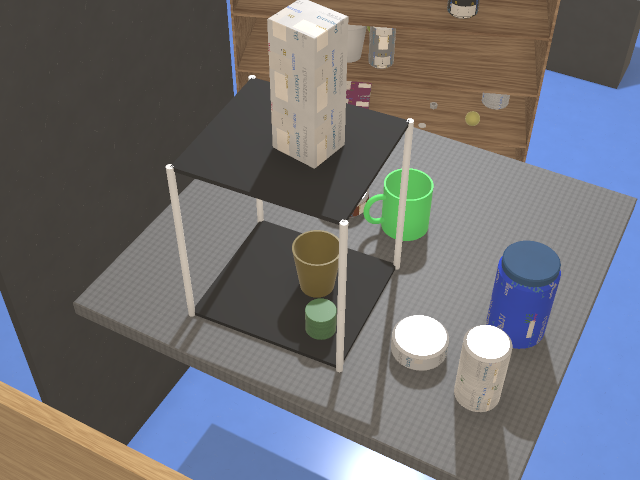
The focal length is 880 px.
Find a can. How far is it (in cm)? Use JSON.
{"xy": [482, 368], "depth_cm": 117.5}
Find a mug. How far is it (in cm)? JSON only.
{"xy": [414, 207], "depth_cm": 144.3}
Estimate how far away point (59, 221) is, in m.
1.523
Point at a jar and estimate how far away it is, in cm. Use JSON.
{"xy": [524, 292], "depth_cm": 123.8}
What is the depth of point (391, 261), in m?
1.462
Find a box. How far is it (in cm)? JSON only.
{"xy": [308, 80], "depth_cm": 107.3}
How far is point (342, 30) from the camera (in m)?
1.066
